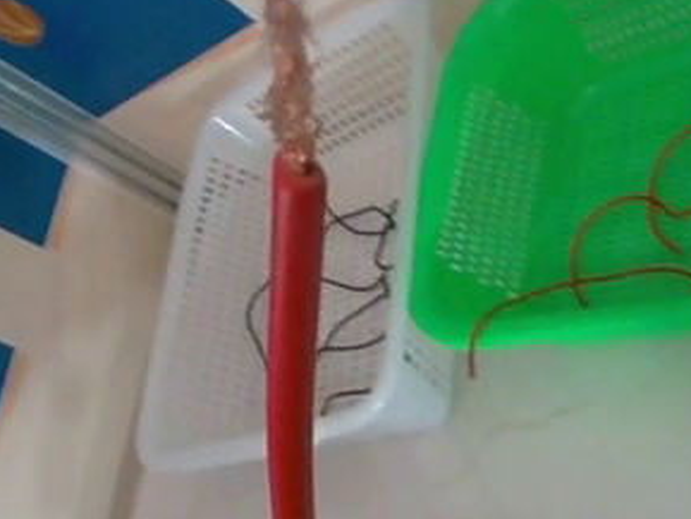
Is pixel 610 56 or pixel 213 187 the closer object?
pixel 610 56

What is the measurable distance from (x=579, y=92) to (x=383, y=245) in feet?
0.61

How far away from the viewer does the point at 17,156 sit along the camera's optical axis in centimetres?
94.0

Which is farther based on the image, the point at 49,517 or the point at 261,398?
the point at 49,517

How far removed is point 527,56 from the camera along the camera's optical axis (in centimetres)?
65.5

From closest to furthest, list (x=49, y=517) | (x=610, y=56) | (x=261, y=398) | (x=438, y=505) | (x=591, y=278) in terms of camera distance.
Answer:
1. (x=591, y=278)
2. (x=438, y=505)
3. (x=610, y=56)
4. (x=261, y=398)
5. (x=49, y=517)

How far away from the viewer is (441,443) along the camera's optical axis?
2.080ft

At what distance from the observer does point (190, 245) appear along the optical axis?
78.8 cm

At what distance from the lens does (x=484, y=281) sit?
2.001 ft

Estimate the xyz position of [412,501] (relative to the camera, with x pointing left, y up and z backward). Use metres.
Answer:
(-0.046, -0.165, -0.631)

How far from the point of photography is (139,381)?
0.98 m

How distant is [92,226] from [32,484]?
0.28 m

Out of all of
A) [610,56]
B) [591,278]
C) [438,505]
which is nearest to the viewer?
[591,278]

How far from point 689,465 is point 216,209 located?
1.493ft

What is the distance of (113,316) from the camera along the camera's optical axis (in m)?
0.98

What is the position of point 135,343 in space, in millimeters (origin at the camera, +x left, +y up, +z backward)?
(225, -90, -991)

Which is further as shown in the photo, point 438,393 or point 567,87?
point 567,87

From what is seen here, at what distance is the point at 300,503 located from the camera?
79 millimetres

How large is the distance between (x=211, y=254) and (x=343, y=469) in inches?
8.77

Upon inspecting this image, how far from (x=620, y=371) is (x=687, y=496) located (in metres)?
0.09

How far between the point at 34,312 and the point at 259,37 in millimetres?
345

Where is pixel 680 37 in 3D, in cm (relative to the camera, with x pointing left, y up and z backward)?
(-21.0, 13.8, -62.0)

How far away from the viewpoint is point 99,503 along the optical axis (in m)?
0.92
